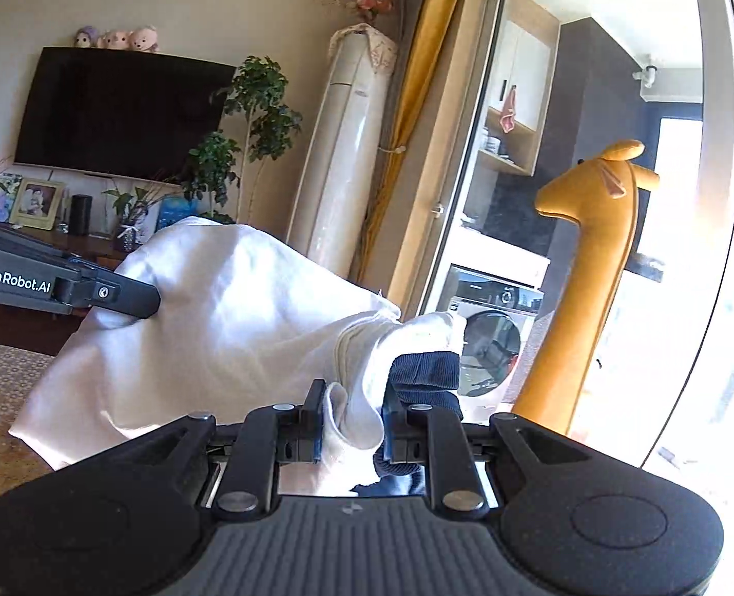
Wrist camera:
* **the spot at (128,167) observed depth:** 158.8 cm.
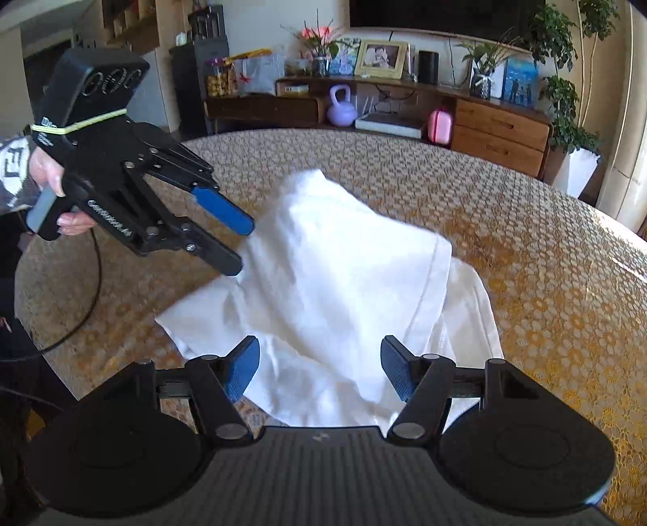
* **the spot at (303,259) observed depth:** 20.2 cm.
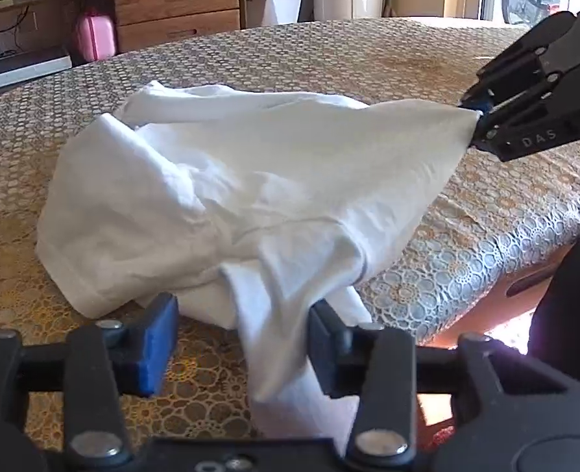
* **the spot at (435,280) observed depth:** 31.2 cm.
